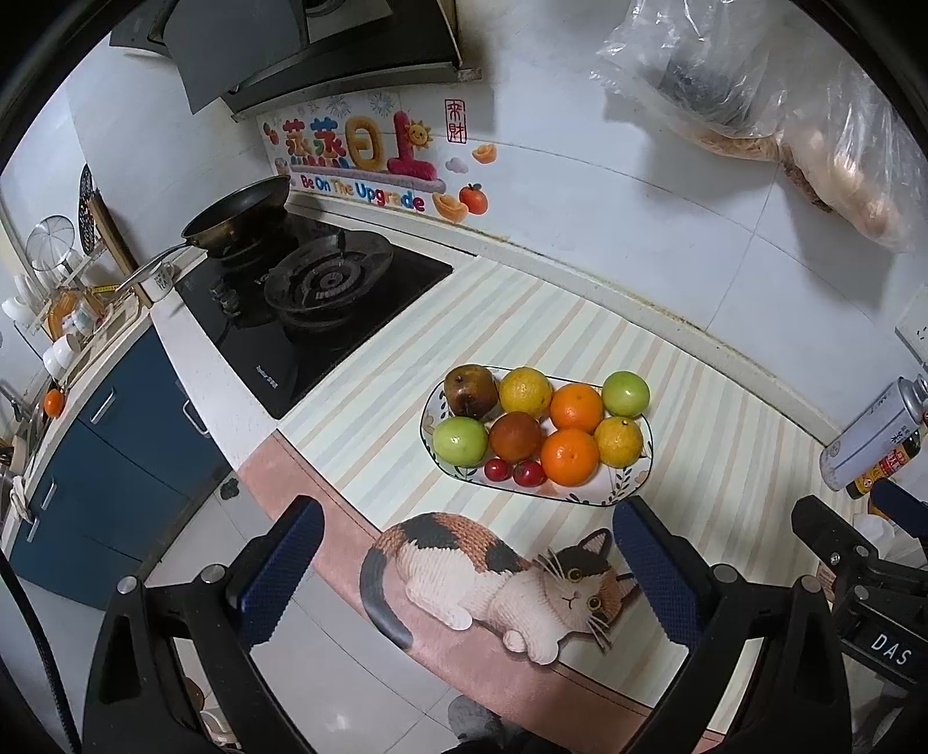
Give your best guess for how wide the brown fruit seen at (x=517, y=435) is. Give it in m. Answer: 0.055 m
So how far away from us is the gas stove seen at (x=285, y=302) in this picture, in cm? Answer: Approximately 55.2 cm.
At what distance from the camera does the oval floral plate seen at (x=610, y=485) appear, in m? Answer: Somewhere near 0.371 m.
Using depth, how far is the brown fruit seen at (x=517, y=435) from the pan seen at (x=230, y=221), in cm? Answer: Best guess: 74.5 cm.
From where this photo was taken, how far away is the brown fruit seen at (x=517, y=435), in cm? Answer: The depth is 35.8 cm.
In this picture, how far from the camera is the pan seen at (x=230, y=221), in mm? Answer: That's 585 mm.
